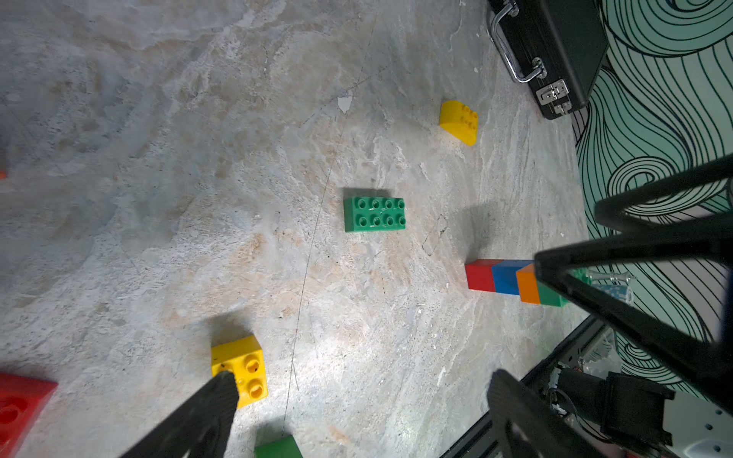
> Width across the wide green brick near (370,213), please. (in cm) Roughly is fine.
~3 centimetres.
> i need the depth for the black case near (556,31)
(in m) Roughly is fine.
~0.40 metres.
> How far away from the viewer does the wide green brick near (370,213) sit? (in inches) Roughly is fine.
~10 inches.
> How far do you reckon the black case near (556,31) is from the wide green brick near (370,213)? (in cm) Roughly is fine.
~43 centimetres.
